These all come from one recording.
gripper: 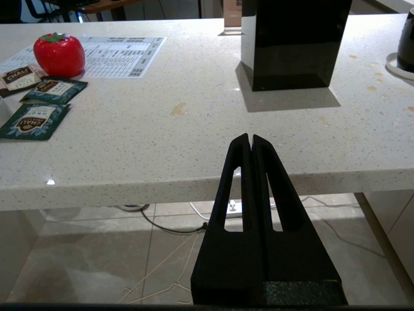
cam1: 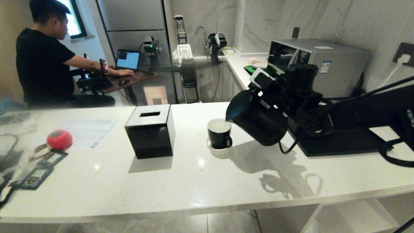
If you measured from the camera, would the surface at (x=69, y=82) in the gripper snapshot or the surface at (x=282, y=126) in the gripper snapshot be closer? surface at (x=282, y=126) in the gripper snapshot
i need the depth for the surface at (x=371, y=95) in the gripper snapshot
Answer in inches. 17.5
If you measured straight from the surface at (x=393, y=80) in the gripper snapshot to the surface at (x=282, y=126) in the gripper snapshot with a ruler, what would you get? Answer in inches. 10.4
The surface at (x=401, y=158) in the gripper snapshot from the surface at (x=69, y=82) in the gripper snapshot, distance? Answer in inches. 20.5
